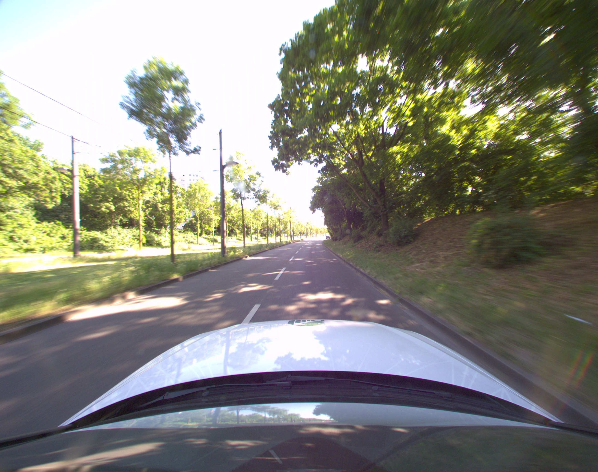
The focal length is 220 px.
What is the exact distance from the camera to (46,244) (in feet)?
69.5

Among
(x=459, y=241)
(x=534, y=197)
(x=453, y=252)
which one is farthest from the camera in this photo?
(x=534, y=197)

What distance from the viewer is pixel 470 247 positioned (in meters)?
5.32

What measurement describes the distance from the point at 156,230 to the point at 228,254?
34.4 meters

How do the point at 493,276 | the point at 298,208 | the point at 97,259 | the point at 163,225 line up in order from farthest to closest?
the point at 298,208
the point at 163,225
the point at 97,259
the point at 493,276

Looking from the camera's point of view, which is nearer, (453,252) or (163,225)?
(453,252)

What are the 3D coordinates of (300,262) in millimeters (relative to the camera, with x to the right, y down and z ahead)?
(-151, 1602, 13052)

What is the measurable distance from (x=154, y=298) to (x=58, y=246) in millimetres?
25682

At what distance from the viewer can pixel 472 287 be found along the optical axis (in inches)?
183

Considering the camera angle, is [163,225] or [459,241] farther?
[163,225]

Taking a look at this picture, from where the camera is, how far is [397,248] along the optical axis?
10956 millimetres

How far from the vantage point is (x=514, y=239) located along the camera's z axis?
465 cm

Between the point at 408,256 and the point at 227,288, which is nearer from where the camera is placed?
the point at 227,288

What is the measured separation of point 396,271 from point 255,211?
5589 cm

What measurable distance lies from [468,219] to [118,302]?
1189cm

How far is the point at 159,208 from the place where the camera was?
38.3 metres

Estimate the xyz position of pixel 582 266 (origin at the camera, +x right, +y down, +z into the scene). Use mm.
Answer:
(4557, 517, 3648)

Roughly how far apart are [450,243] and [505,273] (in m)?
3.43

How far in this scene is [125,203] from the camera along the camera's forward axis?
95.8 ft

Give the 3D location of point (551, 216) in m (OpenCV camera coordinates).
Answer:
(6.35, -0.46, 5.72)

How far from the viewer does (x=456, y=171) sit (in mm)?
10377

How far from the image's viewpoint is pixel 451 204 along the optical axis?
11.5 meters

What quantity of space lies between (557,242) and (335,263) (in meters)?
8.73
